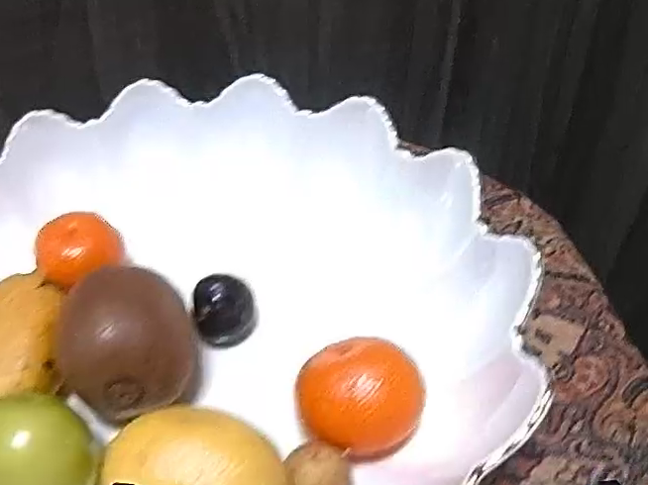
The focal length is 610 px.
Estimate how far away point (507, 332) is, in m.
0.216
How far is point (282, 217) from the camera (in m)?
0.305
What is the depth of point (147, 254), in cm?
29.5
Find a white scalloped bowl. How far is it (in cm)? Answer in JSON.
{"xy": [255, 173], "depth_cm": 30.8}
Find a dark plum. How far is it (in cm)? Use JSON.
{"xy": [223, 310], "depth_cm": 25.3}
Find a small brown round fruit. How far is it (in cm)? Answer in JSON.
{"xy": [319, 476], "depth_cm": 19.9}
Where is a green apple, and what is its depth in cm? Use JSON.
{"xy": [33, 457], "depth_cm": 17.4}
